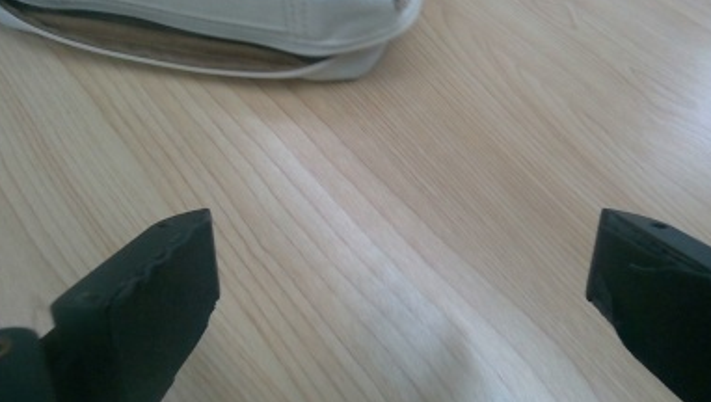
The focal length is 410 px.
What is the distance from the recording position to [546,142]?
0.613 feet

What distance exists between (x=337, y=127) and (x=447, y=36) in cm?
8.4

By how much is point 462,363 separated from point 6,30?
26.6cm

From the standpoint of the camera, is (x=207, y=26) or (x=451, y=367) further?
(x=207, y=26)

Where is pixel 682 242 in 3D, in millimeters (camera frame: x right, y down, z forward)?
(59, 8, 70)

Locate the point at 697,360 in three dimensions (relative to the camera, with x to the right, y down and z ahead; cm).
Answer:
(5.7, 2.6, 6.5)

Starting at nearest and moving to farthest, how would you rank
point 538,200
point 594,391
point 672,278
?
point 672,278 < point 594,391 < point 538,200

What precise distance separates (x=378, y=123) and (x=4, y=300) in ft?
0.529

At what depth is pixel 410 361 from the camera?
0.143 m

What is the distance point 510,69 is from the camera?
0.677 ft

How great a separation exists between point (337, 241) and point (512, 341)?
76 mm

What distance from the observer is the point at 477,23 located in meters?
0.221

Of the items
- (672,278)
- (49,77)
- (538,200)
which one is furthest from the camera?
(49,77)

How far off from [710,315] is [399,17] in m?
0.154

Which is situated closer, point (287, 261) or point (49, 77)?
point (287, 261)

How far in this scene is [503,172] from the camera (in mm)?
179

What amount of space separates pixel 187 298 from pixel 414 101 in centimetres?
14.9

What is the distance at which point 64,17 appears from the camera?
0.655 ft

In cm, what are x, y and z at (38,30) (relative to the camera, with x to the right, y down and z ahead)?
(-15.0, -8.1, 19.4)

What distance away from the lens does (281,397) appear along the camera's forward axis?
0.452ft

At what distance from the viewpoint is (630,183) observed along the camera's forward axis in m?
0.178

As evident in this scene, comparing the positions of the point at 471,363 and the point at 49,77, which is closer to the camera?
the point at 471,363

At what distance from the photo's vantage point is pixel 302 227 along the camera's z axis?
0.542ft
